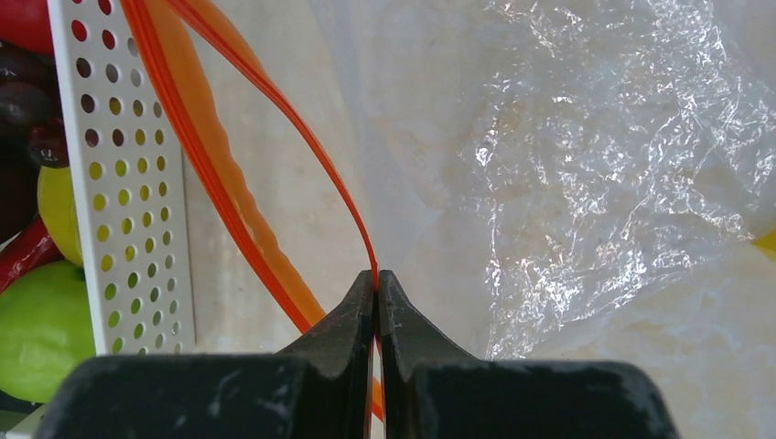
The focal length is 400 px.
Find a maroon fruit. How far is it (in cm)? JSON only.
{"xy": [47, 144], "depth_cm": 19.2}
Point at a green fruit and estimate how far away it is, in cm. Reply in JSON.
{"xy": [47, 340], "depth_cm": 20.5}
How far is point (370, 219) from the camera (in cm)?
24.1
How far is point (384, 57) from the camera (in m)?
0.219
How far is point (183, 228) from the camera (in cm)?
25.2
